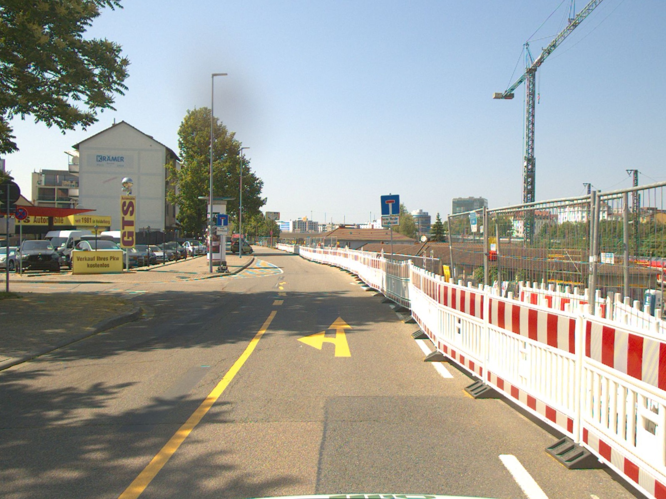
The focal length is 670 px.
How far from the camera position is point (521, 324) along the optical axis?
6.22 metres

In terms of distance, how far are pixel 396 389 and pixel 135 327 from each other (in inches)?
308

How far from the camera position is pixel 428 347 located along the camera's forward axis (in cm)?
1018

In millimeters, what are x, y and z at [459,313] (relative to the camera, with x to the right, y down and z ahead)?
(1575, 757, 8330)

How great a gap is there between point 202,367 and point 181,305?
9.27 m

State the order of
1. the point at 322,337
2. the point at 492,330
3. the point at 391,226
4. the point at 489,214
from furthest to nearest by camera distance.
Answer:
the point at 391,226
the point at 322,337
the point at 489,214
the point at 492,330

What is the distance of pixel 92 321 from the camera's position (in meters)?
13.5

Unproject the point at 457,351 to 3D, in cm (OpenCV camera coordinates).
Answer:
(155, 122, 835)

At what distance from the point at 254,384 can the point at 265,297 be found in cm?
1183

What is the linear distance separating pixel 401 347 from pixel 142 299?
1128 cm

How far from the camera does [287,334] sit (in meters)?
11.8

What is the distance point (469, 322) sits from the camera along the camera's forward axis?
26.0ft

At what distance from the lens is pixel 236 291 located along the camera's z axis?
887 inches

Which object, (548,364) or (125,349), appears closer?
(548,364)

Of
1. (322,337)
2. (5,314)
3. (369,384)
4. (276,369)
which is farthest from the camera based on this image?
(5,314)

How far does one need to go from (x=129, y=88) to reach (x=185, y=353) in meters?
10.7

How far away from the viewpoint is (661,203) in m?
4.82

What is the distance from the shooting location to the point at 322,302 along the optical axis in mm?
17796

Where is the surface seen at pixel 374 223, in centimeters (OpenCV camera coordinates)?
(131, -79, 2106)

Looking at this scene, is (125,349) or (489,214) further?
(125,349)

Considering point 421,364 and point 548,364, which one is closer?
point 548,364

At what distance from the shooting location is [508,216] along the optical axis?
28.5ft

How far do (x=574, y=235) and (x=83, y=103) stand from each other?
17.3 meters
